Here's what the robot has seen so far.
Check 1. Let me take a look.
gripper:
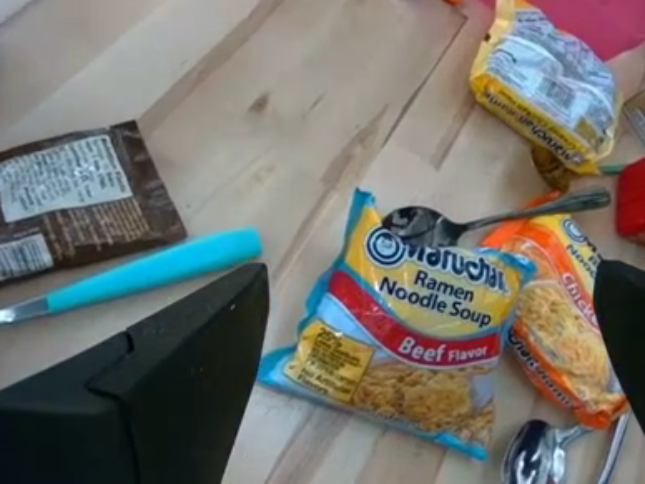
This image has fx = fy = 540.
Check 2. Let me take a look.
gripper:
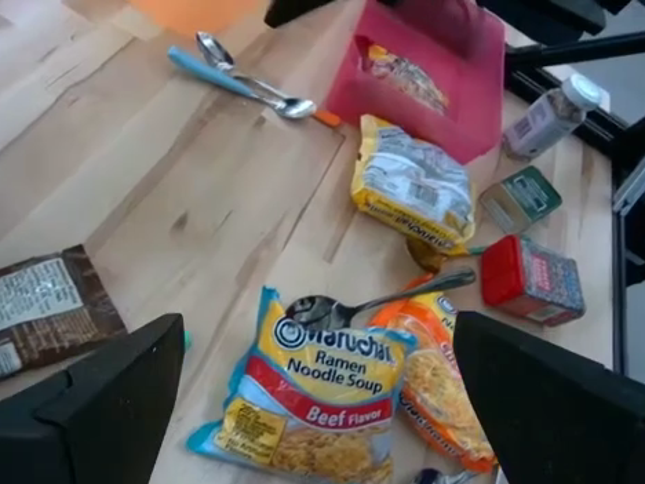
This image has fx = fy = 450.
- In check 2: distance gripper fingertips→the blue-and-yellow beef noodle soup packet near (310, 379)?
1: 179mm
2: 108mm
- 1
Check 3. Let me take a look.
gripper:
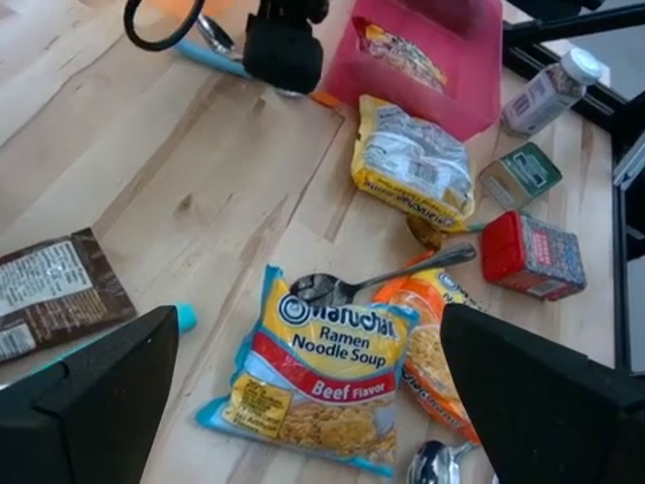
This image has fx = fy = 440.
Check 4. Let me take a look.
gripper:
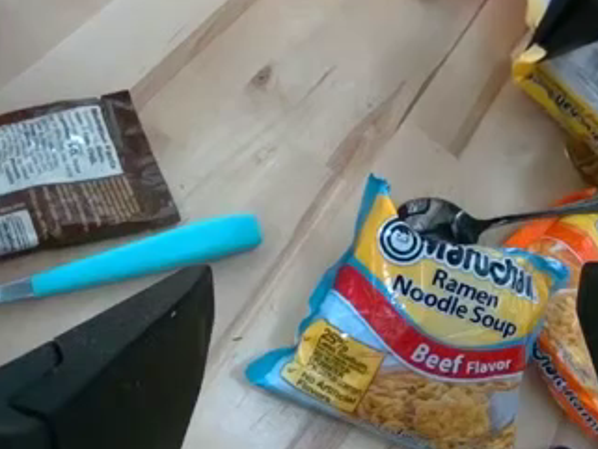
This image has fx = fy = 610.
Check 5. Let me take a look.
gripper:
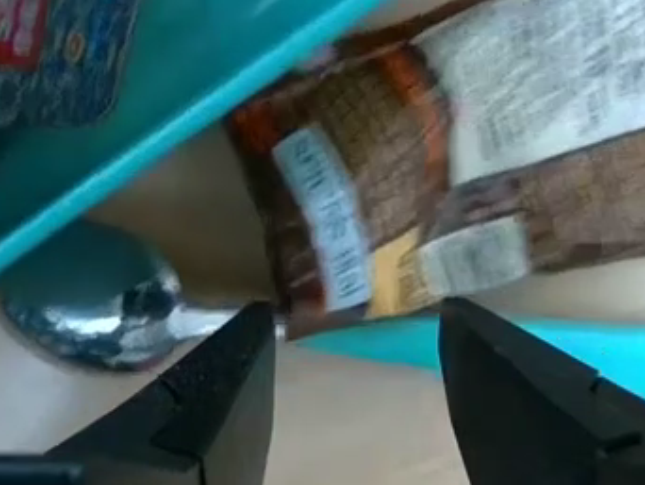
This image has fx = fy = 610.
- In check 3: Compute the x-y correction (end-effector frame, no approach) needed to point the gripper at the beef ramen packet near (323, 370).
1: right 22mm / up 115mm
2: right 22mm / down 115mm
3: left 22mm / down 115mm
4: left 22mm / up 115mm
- 2
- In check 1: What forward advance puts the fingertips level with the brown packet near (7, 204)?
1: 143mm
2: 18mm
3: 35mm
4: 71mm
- 1
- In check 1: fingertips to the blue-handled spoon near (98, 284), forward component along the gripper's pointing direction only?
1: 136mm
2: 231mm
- 1
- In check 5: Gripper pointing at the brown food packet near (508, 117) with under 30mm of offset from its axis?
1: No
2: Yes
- 1
